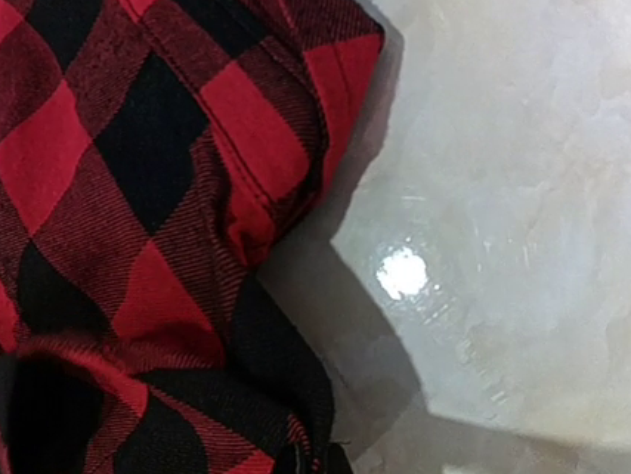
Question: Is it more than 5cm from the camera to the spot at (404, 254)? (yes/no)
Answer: Yes

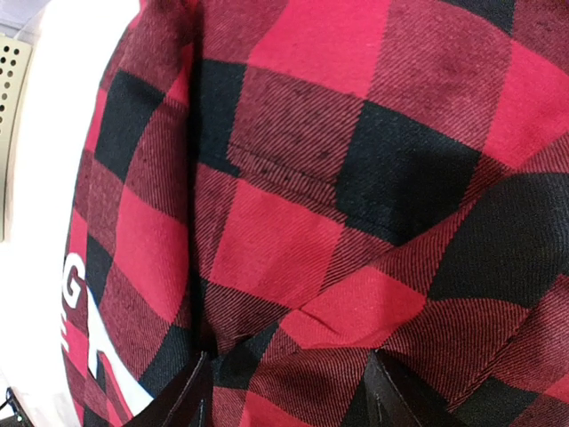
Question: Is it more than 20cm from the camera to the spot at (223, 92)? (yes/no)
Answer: No

